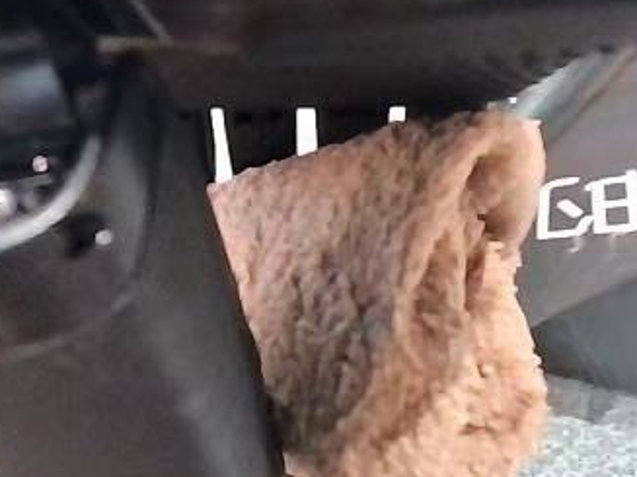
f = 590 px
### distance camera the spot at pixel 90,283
The spot at pixel 90,283 lies at roughly 61 mm from the camera.

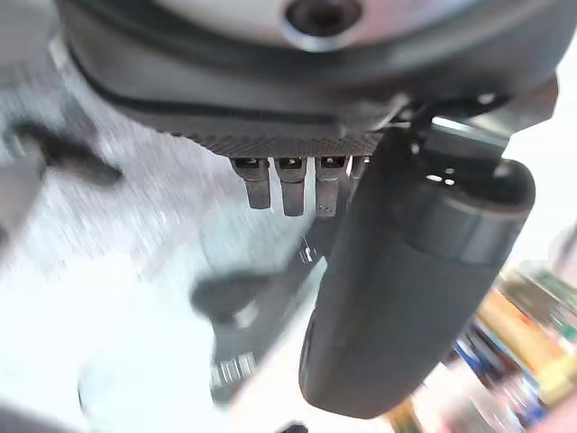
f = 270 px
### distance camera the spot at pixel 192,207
The spot at pixel 192,207 lies at roughly 668 mm from the camera.

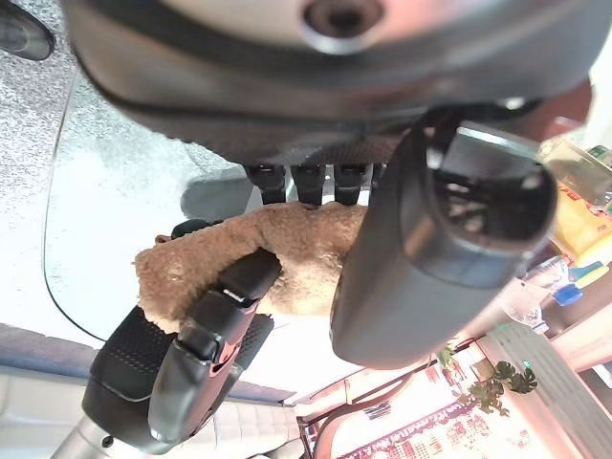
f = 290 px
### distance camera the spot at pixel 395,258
The spot at pixel 395,258 lies at roughly 62 mm from the camera.

